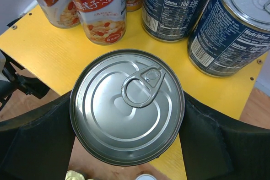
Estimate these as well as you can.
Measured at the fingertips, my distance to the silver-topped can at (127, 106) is 4.3 cm.
